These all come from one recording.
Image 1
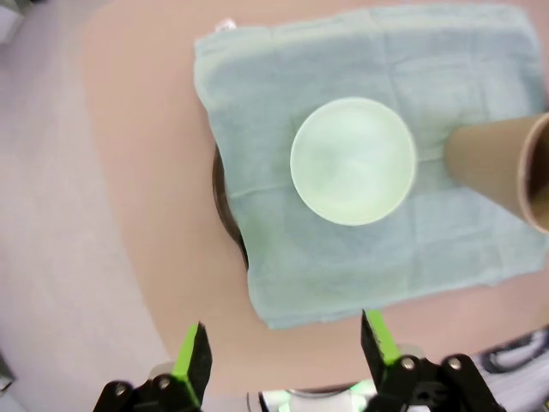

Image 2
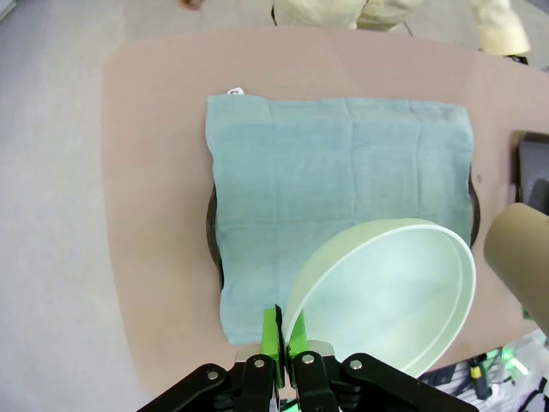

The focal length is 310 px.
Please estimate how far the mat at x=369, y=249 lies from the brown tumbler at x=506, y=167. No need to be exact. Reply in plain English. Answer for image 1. Close to 8 inches.
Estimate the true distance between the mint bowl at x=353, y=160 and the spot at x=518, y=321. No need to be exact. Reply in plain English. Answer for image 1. The distance is about 16 inches.
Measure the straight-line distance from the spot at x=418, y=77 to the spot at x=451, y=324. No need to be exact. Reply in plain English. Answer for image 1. Looks like 13 inches.
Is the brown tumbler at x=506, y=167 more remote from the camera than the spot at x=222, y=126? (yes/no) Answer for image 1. no
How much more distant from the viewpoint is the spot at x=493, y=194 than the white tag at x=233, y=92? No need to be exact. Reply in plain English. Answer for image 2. The spot at x=493, y=194 sits 3 inches further back.
